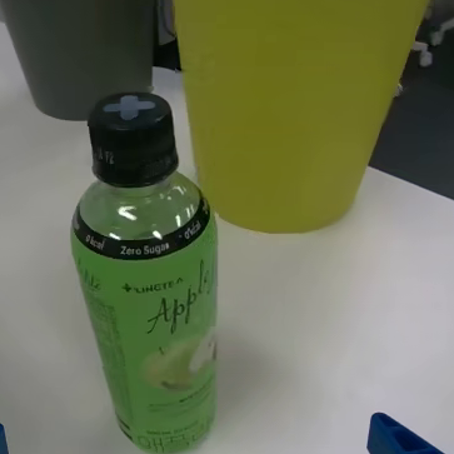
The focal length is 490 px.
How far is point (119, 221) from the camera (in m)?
0.182
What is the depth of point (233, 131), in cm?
37.8
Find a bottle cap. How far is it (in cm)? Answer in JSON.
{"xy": [131, 138], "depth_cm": 16.3}
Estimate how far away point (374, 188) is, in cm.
48.3
